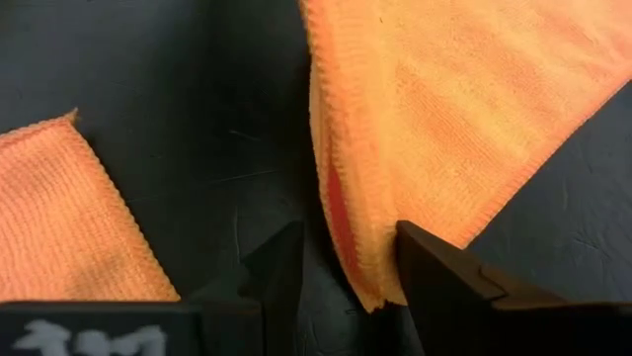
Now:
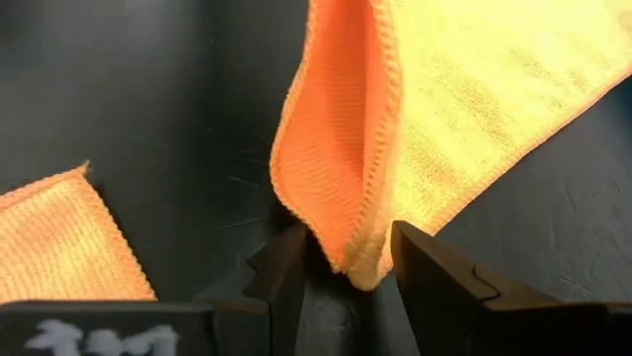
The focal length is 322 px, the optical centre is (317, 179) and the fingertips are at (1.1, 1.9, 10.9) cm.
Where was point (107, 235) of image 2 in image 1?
[98, 185]
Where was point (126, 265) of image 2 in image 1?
[119, 215]
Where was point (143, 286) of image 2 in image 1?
[136, 237]
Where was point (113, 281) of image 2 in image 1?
[105, 231]
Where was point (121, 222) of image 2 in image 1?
[113, 172]
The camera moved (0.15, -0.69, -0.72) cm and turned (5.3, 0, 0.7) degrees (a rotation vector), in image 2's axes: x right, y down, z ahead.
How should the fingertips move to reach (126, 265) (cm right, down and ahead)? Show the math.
Match in image 1: (119, 215)
Lens distortion: small
Corrected for the turn = (119, 215) rotated by (-5.3, 0, -0.7) degrees = (117, 248)
Parallax in y = 248 - 265 = -17 px
Pixels from centre = 248 - 179 = 69 px
Depth = (focal length × move down - pixels from centre × move ahead) / parallax = (322 × (-0.69) - 69 × (-0.72)) / (-17) = (-222.18 - (-49.68)) / (-17) = -172.5 / (-17) = 10.1 cm
Right of the camera = (x - centre x) × depth / focal length = (126 - 317) × 10.1 / 322 = -6.0 cm
Down from the camera = (y - centre y) × depth / focal length = (265 - 179) × 10.1 / 322 = 2.7 cm
From the fingertips = (right, down, depth) - fingertips = (-6.0, 2.7, 10.1) - (1.1, 1.9, 10.9) = (-7.1, 0.8, -0.8) cm
Would the fingertips close on that exact spot? no
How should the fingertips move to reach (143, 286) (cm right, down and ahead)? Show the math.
Match in image 1: (136, 237)
Lens distortion: small
Corrected for the turn = (136, 237) rotated by (-5.3, 0, -0.7) degrees = (133, 271)
Parallax in y = 271 - 286 = -15 px
Pixels from centre = 271 - 179 = 92 px
Depth = (focal length × move down - pixels from centre × move ahead) / parallax = (322 × (-0.69) - 92 × (-0.72)) / (-15) = (-222.18 - (-66.24)) / (-15) = -155.94 / (-15) = 10.4 cm
Right of the camera = (x - centre x) × depth / focal length = (143 - 317) × 10.4 / 322 = -5.6 cm
Down from the camera = (y - centre y) × depth / focal length = (286 - 179) × 10.4 / 322 = 3.5 cm
From the fingertips = (right, down, depth) - fingertips = (-5.6, 3.5, 10.4) - (1.1, 1.9, 10.9) = (-6.7, 1.6, -0.5) cm
Would the fingertips close on that exact spot? no
